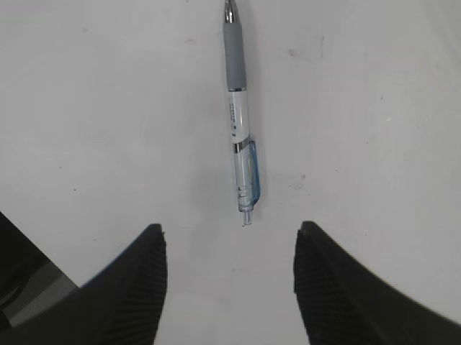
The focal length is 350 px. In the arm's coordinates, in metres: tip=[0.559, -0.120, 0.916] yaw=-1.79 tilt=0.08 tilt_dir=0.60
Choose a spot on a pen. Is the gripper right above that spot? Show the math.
Pen: at (245, 162)
Going straight down, the gripper lands at: (235, 134)
Gap right in the picture ≈ 0.007 m
Gap up in the picture ≈ -0.018 m
Picture right, in the arm's axes = (cos(yaw), sin(yaw)) = (cos(-1.79), sin(-1.79)) = (-0.217, -0.976)
Picture up, in the arm's axes = (-sin(yaw), cos(yaw)) = (0.976, -0.217)
Move = gap right · picture right + gap up · picture up = 0.007 · (-0.217, -0.976) + (-0.018) · (0.976, -0.217) = (-0.019, -0.003) m
Target = tip + move = (0.559, -0.120) + (-0.019, -0.003) = (0.540, -0.123) m
Length of the move = √((-0.019)² + (-0.003)²) = 0.019 m
Lined up (within 0.02 m)? 0.019 < 0.02, so yes
